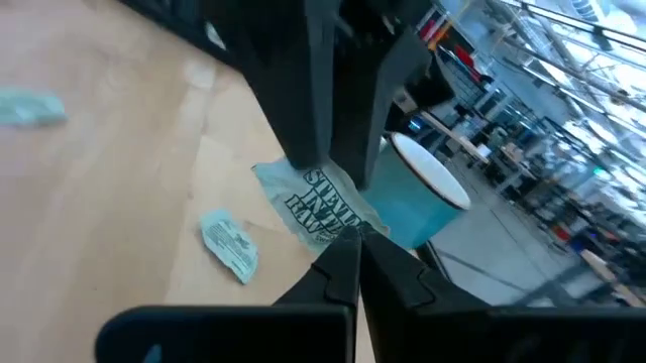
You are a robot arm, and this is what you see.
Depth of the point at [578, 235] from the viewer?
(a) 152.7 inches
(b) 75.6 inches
a
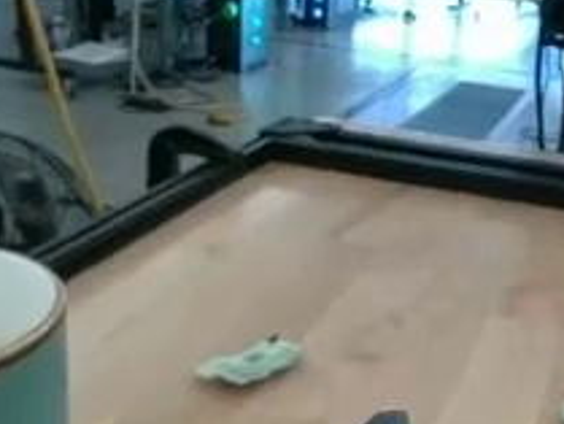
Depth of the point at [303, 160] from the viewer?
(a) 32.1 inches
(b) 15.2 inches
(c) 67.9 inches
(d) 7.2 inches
a
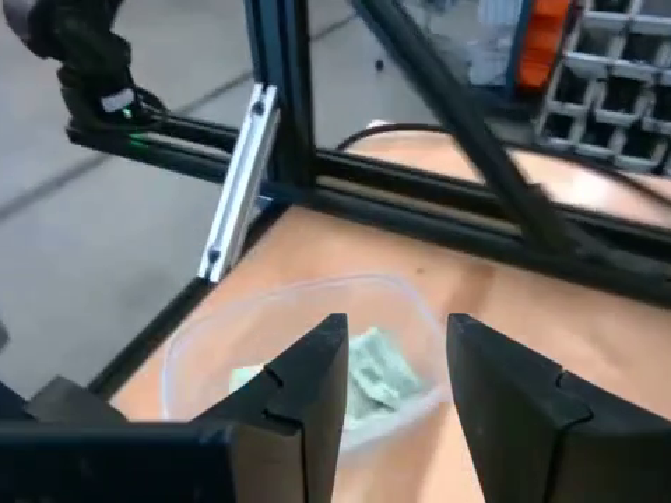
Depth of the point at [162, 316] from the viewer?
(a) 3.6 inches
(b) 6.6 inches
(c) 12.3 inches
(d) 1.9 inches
c
